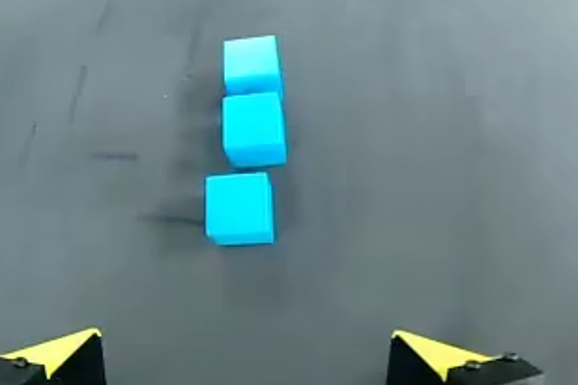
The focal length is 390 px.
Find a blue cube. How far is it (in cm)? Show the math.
Location: (236, 199)
Edges: (206, 210), (272, 210)
Size in pixels = 272 - 206 = 66 px
Actual size ≈ 3.1 cm
Distance = focal length × actual size / size in pixels = 390 × 3.1 / 66 = 18.3 cm
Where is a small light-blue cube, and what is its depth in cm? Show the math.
Location: (249, 58)
Edges: (223, 65), (279, 65)
Size in pixels = 279 - 223 = 56 px
Actual size ≈ 3.1 cm
Distance = focal length × actual size / size in pixels = 390 × 3.1 / 56 = 21.6 cm
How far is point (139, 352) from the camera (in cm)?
20.4
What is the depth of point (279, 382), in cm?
18.9
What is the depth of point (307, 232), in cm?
20.9
